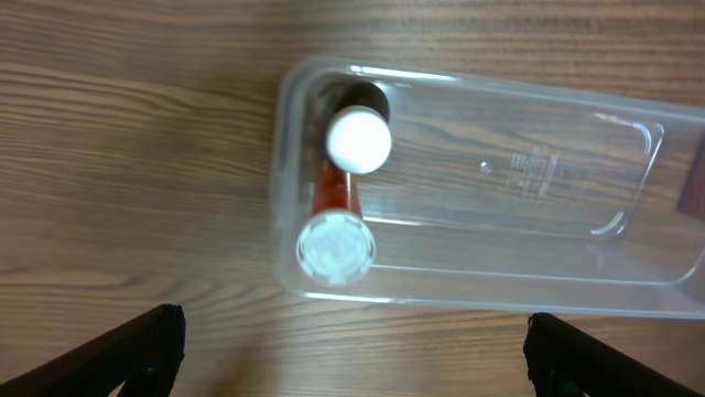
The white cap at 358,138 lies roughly 3.5 inches from the fingertips.
